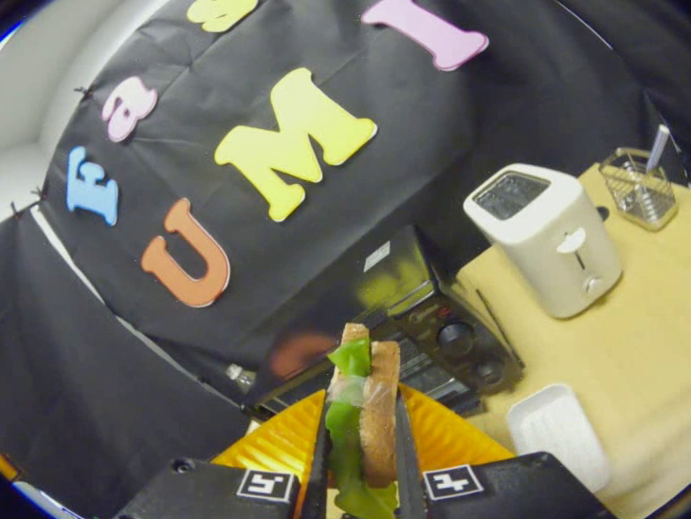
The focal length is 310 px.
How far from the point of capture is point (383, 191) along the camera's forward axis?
0.68m

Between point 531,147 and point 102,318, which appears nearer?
point 531,147

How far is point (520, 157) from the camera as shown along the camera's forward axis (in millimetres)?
568

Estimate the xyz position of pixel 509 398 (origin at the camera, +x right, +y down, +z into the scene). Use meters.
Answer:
(0.206, 0.197, 0.305)

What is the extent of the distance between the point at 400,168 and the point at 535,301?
16.72 inches

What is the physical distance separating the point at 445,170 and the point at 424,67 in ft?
0.93

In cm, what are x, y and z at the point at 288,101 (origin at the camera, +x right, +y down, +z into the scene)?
(-14.0, -44.2, 64.6)

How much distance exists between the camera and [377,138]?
2.085 feet

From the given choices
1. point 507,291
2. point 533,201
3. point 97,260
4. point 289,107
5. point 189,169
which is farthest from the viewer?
point 97,260

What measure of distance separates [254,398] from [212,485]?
358mm

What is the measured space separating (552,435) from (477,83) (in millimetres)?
728

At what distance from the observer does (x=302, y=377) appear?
0.33 metres

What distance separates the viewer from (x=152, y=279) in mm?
879

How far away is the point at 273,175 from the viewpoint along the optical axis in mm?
728

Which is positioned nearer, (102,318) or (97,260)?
(102,318)

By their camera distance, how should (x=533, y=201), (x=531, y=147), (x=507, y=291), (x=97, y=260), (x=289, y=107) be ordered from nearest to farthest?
(x=533, y=201) → (x=507, y=291) → (x=531, y=147) → (x=289, y=107) → (x=97, y=260)

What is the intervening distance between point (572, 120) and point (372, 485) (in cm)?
81.6

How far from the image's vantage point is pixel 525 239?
0.29 metres

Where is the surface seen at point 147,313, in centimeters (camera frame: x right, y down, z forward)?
(-72.7, 21.7, 93.0)

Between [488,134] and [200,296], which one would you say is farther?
[200,296]

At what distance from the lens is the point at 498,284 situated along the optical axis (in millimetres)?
501

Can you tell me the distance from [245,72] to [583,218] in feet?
2.68

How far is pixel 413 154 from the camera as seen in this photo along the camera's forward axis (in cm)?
62.6
